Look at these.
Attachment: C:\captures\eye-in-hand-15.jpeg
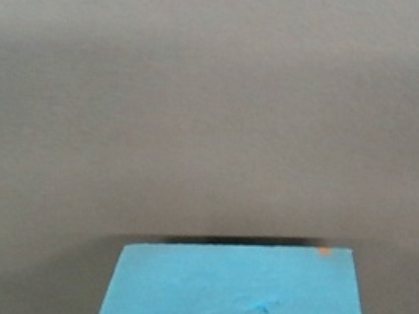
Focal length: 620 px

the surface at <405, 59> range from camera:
15 centimetres.
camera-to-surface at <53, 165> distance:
16 centimetres.
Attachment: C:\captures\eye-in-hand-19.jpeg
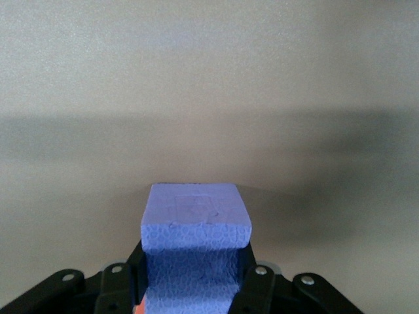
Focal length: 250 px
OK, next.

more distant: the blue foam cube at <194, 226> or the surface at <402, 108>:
The surface at <402, 108>.
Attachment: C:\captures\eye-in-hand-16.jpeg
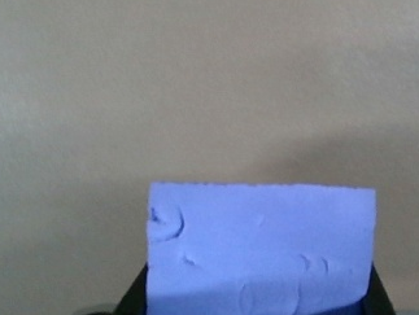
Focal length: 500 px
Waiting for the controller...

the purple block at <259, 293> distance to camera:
13 centimetres.
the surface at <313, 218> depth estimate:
13 centimetres.
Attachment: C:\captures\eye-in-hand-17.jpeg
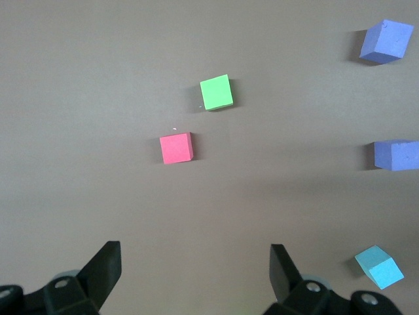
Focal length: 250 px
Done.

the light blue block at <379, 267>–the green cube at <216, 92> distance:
54 centimetres.
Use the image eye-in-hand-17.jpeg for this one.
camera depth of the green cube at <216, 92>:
54 centimetres.
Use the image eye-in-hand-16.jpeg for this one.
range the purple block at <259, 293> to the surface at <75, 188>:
15 centimetres.
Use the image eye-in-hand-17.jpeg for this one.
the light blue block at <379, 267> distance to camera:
57 centimetres.
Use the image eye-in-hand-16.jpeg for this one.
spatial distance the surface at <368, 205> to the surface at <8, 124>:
19 centimetres.
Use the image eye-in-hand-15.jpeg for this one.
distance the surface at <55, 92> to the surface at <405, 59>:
9 centimetres.
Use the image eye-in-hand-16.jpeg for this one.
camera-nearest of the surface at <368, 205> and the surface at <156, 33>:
The surface at <368, 205>.
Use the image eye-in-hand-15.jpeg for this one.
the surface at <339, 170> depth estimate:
16 centimetres.
